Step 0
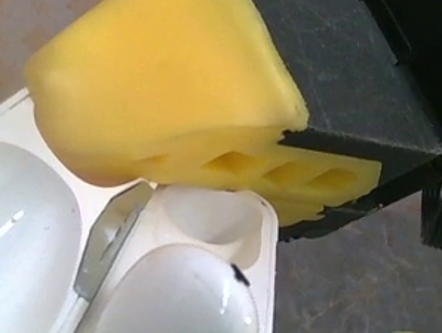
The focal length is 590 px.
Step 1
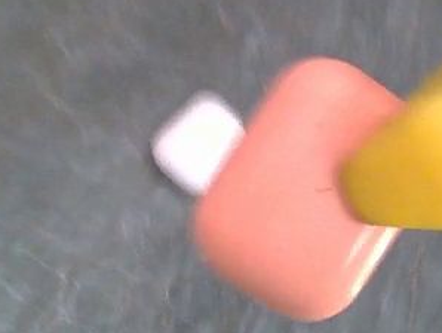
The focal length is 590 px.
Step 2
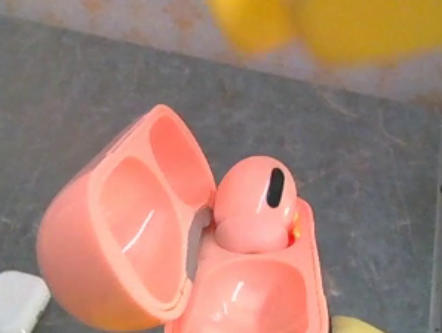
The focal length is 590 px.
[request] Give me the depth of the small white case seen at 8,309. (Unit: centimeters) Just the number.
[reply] 41
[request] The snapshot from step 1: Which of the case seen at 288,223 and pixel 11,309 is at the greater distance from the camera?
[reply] pixel 11,309
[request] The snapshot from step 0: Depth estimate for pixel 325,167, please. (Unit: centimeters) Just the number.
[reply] 10
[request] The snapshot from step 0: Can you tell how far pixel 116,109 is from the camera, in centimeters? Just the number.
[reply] 8
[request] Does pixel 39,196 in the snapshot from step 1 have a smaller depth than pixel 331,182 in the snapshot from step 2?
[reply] Yes
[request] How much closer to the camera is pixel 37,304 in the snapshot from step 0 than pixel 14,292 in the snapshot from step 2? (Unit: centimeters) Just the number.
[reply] 36
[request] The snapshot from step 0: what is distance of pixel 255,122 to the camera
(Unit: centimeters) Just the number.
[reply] 8
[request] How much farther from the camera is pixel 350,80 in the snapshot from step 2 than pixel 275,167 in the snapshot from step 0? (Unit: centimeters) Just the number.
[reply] 68
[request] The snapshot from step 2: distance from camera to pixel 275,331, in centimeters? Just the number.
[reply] 8
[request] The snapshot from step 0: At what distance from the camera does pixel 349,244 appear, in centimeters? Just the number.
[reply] 66
